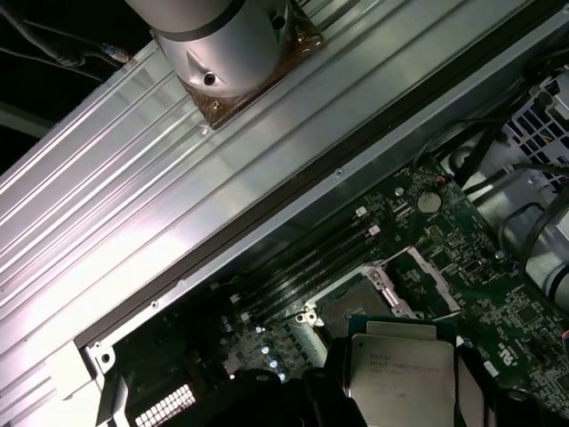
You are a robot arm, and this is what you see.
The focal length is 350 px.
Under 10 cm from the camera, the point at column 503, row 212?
No

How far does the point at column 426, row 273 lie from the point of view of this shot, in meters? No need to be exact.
0.31 m

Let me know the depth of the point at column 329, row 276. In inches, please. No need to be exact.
13 in

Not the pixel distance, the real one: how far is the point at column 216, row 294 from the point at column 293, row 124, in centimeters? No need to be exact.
20 cm

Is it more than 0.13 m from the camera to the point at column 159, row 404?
Yes

